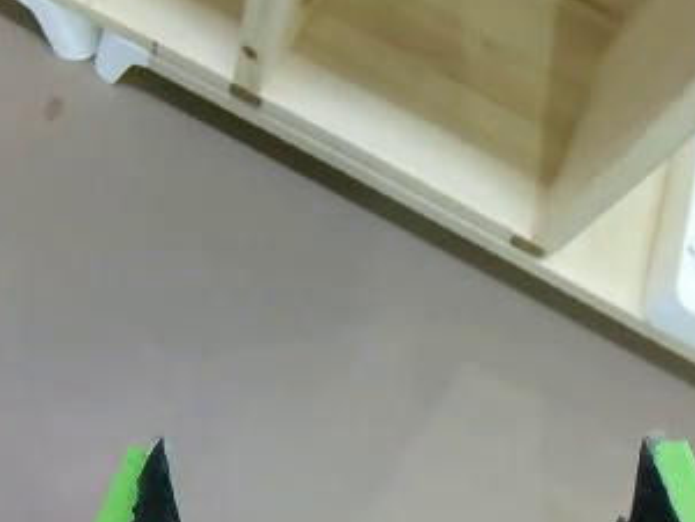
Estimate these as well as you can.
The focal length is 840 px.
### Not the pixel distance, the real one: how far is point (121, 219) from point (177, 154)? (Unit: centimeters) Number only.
5.7

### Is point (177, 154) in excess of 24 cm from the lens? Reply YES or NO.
YES

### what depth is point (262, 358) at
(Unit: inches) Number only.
19.7

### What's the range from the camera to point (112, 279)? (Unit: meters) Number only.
0.497

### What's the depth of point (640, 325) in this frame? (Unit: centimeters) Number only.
51.0

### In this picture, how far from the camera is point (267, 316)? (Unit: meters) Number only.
0.510

